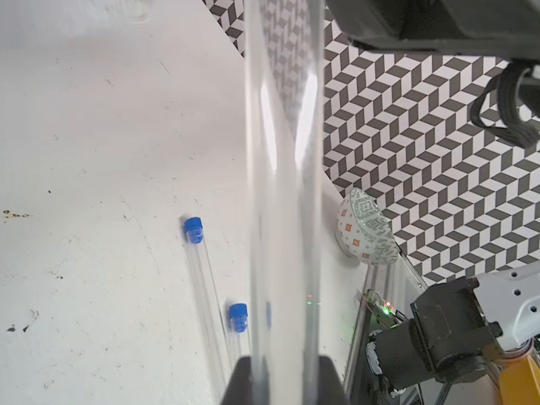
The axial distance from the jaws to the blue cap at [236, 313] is 16.9 centimeters.
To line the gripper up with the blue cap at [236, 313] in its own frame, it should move 2.4 centimeters left and 17.6 centimeters down.
